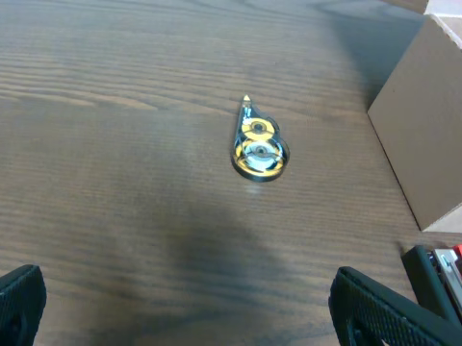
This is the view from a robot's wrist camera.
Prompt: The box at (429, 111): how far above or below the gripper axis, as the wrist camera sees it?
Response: 14 mm up

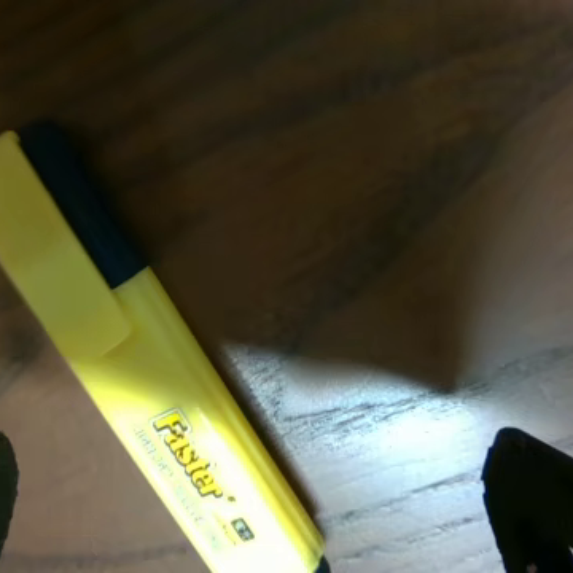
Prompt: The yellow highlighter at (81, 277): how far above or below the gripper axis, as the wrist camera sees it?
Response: 33 mm up

